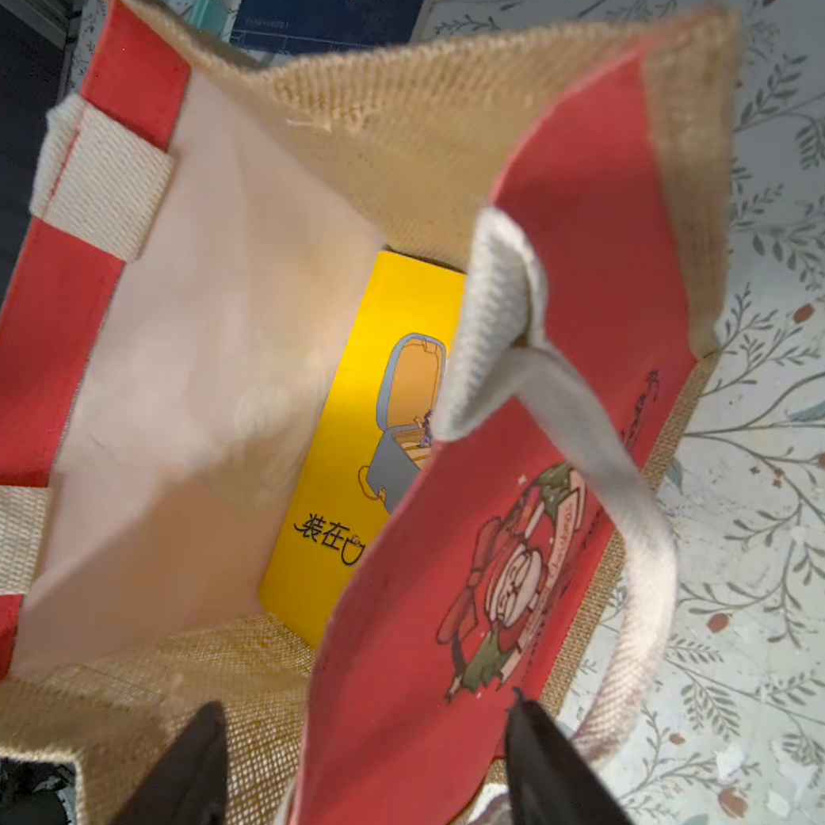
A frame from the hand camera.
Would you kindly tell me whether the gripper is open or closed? It is open.
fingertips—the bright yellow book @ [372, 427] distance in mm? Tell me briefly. I estimate 204 millimetres.
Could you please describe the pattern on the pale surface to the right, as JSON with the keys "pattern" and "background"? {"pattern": "leafy branches", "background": "whitish"}
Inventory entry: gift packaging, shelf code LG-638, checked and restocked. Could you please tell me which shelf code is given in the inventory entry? The shelf code is LG-638.
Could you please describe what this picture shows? A red and tan woven bag with white straps stands open on a surface with a leafy pattern, with a flat yellow item printed with a drawing and Chinese characters inside it, and dark gripper fingertips at the bottom edge.
